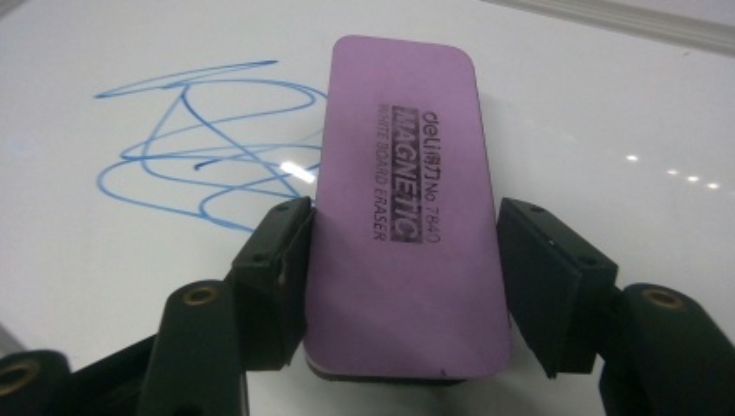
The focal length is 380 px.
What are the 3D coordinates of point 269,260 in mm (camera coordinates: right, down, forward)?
(-18, 10, 69)

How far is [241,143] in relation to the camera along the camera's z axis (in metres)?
0.17

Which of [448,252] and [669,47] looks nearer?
[448,252]

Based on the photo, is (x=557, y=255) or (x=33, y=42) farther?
(x=33, y=42)

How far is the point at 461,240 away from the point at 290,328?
4.5 cm

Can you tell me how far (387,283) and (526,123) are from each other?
4.01 inches

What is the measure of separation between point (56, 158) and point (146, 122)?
0.144ft

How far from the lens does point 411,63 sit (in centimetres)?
12.7

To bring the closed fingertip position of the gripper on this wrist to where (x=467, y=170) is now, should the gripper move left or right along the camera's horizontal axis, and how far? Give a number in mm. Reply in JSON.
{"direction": "right", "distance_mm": 18}

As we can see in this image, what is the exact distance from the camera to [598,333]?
0.07m

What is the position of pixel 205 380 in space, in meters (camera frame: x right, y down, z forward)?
(-0.021, 0.022, 0.048)

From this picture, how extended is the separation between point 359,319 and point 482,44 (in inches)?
5.81

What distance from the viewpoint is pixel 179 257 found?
0.14 metres

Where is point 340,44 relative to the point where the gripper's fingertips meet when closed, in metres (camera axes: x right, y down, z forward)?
(-0.018, -0.064, 0.019)

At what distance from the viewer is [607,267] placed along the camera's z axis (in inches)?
2.57

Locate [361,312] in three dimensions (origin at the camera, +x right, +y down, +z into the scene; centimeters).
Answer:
(-0.1, 2.4, 8.5)

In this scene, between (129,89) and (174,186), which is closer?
(174,186)

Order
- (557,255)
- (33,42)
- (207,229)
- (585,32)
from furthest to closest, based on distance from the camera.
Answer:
(33,42), (585,32), (207,229), (557,255)

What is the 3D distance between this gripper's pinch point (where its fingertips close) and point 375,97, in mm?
41

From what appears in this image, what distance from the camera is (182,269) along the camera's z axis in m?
0.14

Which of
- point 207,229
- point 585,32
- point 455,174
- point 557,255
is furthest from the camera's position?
point 585,32

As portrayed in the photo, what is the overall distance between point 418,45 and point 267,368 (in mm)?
113

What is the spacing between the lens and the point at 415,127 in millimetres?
109

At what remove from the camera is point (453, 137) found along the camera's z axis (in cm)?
10.8

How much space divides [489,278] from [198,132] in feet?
0.47

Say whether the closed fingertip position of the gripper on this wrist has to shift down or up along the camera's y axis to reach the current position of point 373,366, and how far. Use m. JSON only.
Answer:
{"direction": "down", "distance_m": 0.027}

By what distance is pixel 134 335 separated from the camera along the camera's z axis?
0.13m
